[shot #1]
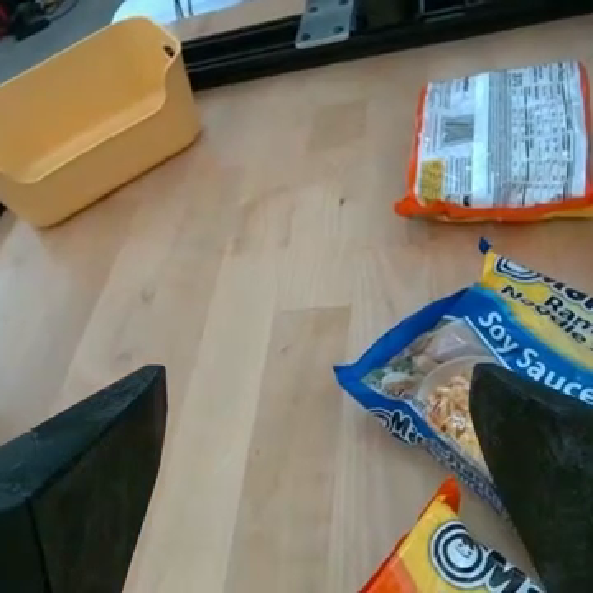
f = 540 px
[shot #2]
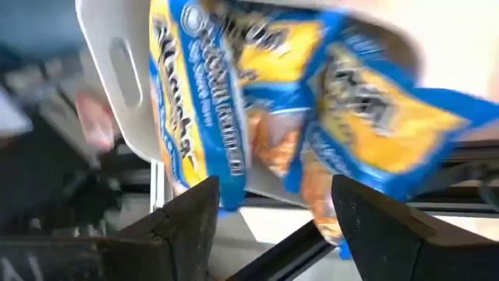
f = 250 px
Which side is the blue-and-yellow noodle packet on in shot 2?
Right.
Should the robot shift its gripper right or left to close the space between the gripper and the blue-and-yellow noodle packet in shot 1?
Right.
